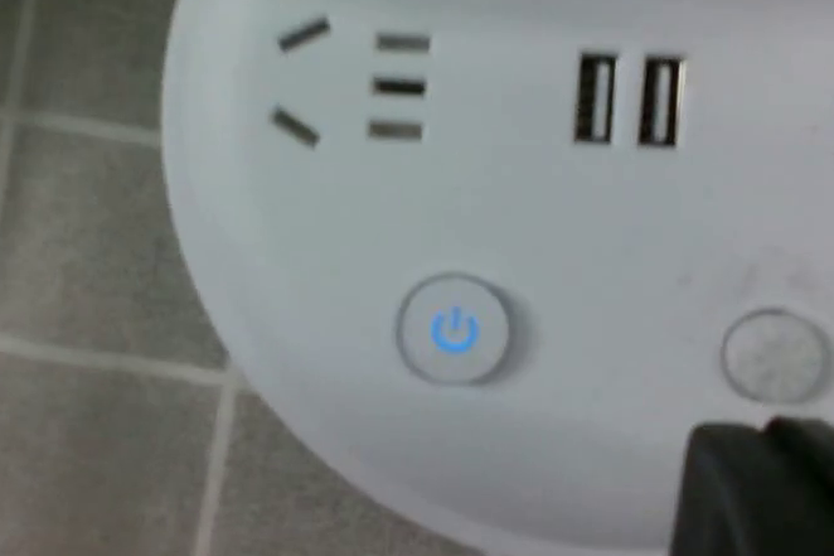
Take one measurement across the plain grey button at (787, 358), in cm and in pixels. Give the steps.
Physical size ≈ 1.4 cm
Opposite edges: (721, 358), (832, 358)
Apparent size = 832 - 721 = 111 px
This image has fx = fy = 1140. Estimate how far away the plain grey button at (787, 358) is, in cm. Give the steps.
Distance = focal length · physical size / apparent size = 1140 · 1.4 / 111 = 14.4 cm
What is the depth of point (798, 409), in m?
0.152
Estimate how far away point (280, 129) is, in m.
0.163
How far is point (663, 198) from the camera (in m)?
0.154
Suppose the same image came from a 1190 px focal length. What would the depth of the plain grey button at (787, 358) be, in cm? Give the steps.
Distance = focal length · physical size / apparent size = 1190 · 1.4 / 111 = 15.0 cm
